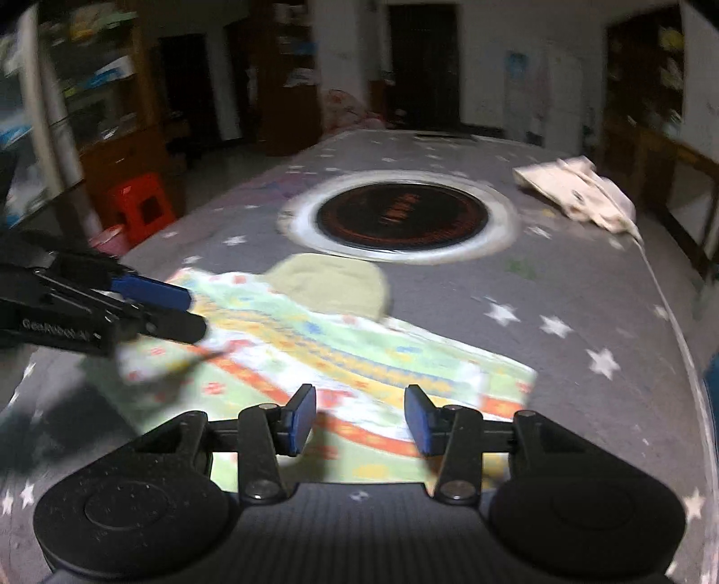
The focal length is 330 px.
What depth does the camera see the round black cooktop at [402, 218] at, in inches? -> 16.0 in.
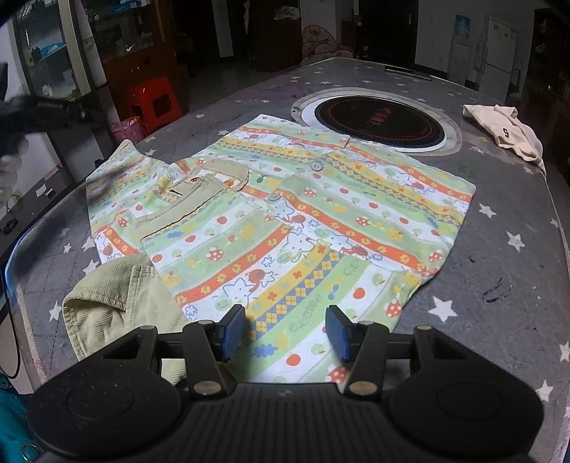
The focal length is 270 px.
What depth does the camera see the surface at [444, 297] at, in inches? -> 7.1 in.
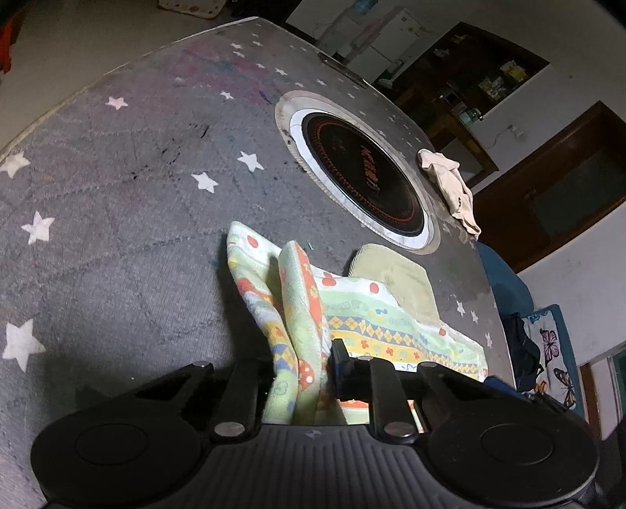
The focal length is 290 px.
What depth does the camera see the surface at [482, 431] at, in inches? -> 2.0 in.
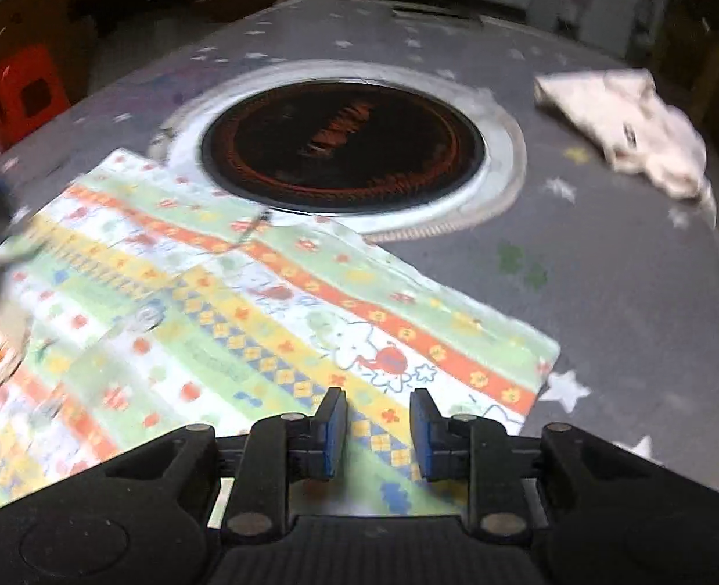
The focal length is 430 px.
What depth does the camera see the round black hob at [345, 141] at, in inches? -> 12.9 in.
